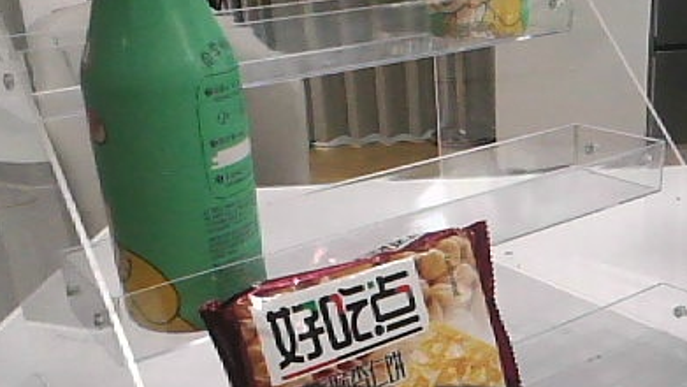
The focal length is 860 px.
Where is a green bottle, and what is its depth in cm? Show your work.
Pixel: (162, 90)
Endpoints: (88, 110), (240, 83)
Size in pixels = √((240 − 88)² + (110 − 83)²) = 154 px
Actual size ≈ 6.3 cm
Distance = focal length × actual size / size in pixels = 860 × 6.3 / 154 = 35.2 cm
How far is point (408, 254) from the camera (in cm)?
38.9
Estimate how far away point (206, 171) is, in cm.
36.2
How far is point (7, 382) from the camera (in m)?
0.56
